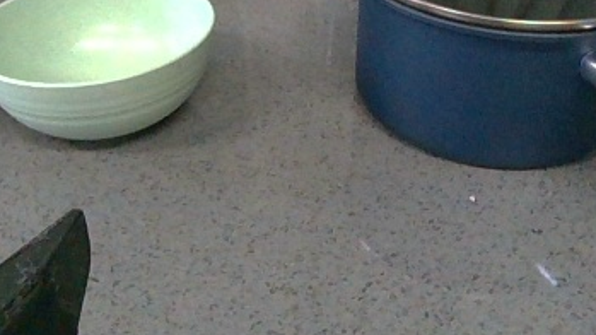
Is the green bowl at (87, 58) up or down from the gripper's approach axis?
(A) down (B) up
A

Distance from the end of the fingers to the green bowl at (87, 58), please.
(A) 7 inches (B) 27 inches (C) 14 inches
C

